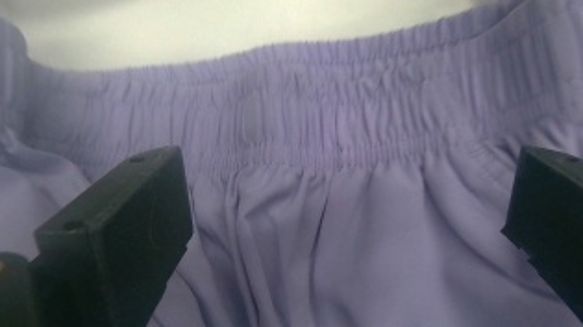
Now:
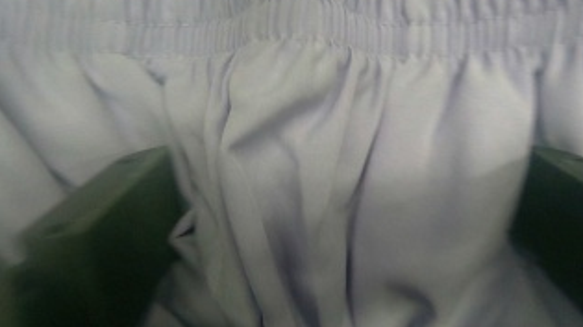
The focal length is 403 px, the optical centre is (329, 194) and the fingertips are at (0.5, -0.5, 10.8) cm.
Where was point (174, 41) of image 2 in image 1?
[198, 164]
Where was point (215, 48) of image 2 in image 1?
[225, 168]
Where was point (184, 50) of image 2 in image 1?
[204, 169]
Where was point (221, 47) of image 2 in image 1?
[229, 167]
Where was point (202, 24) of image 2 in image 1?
[216, 155]
